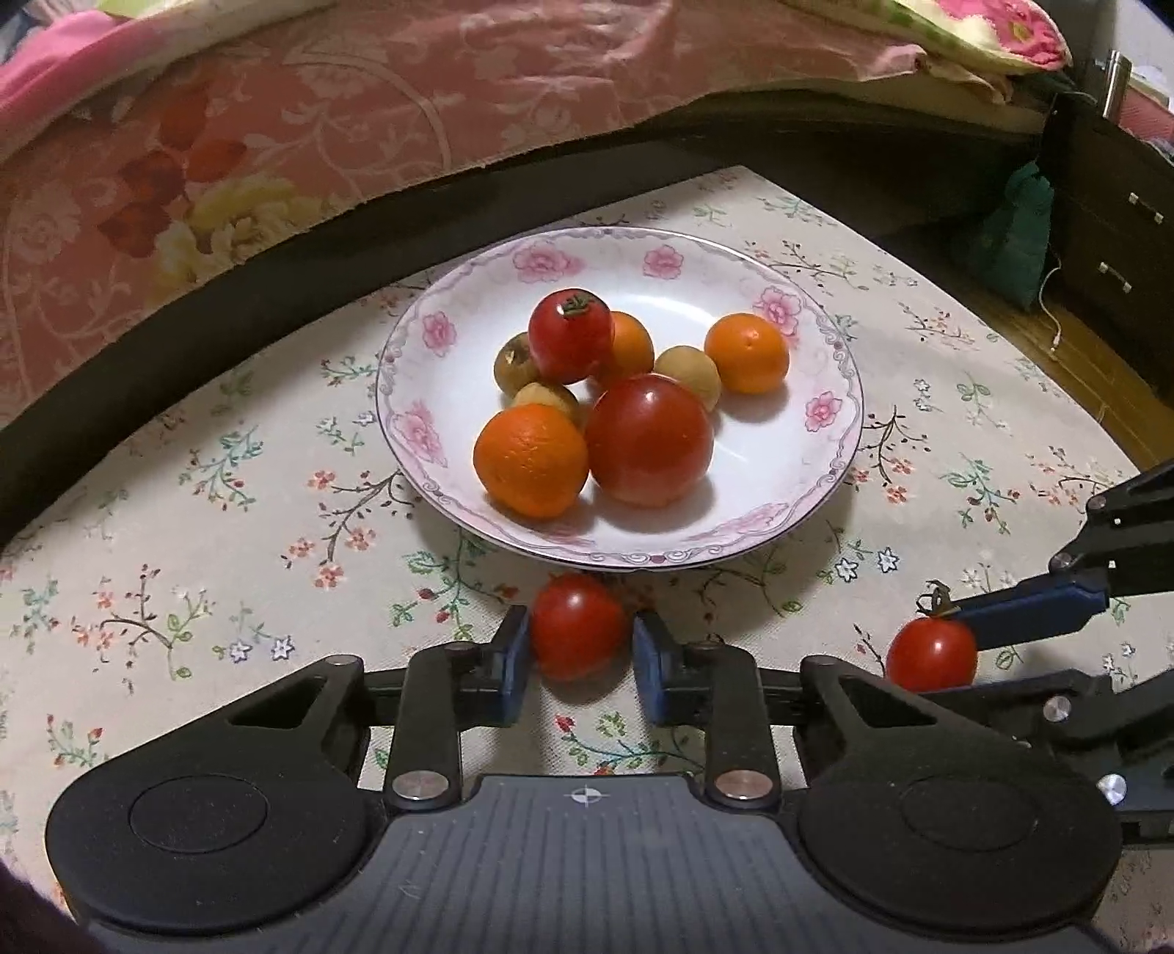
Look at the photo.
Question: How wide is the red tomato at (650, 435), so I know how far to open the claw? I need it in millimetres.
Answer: Around 39mm

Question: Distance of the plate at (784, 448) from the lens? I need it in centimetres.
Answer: Around 19.0cm

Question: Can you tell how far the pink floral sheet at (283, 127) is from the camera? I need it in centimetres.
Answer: Around 17.9cm

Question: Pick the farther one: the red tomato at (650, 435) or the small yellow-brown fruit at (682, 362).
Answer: The small yellow-brown fruit

